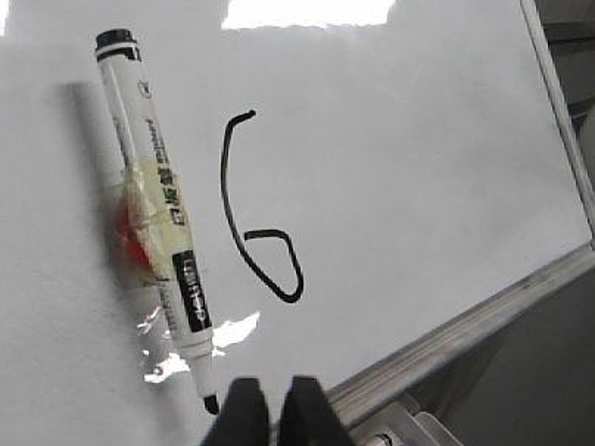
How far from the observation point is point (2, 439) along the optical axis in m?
0.222

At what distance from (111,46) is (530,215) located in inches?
13.73

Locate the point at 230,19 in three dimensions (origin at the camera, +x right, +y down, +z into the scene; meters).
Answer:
(-0.030, -0.092, 0.330)

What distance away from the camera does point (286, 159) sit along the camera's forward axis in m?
0.339

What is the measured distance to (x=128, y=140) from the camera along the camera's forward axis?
0.804 ft

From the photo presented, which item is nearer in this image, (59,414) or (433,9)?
(59,414)

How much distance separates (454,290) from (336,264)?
101mm

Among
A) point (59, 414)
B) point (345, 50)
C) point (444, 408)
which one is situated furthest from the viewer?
point (444, 408)

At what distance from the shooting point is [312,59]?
368mm

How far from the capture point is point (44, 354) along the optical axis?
23.6cm

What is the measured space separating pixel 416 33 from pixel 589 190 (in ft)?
0.733

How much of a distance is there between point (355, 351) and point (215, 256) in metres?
0.093

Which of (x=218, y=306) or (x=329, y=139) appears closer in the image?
(x=218, y=306)

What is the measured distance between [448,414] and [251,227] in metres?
0.482

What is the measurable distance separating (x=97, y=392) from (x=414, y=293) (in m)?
0.196

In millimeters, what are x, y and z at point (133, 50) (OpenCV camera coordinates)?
(-56, -59, 248)

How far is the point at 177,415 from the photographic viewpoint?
268 millimetres

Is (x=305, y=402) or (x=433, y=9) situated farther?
(x=433, y=9)

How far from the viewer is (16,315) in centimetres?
23.3

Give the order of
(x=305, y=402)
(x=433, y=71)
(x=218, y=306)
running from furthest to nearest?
(x=433, y=71) → (x=218, y=306) → (x=305, y=402)

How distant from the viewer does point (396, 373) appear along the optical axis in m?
0.361

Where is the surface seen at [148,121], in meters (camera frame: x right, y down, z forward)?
(-0.051, -0.035, 0.247)

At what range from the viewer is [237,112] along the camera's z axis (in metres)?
0.321
